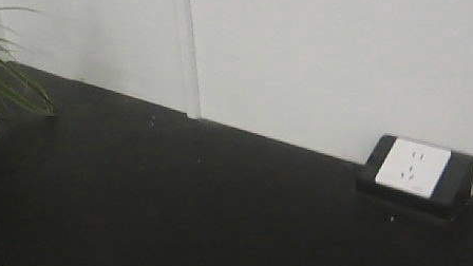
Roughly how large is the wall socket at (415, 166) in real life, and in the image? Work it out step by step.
Physical span ≈ 8.4 cm
Opposite edges: (385, 158), (440, 174)
Span in the image = √((440 - 385)² + (174 - 158)²) = 57 px
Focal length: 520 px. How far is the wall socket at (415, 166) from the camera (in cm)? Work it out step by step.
Depth = focal length × physical span / span in the image = 520 × 8.4 / 57 = 76.6 cm
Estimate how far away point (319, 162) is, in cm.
90.3
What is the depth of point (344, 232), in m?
0.710
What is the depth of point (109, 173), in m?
0.878
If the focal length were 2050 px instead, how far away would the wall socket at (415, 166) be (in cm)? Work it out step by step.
Depth = focal length × physical span / span in the image = 2050 × 8.4 / 57 = 302.1 cm
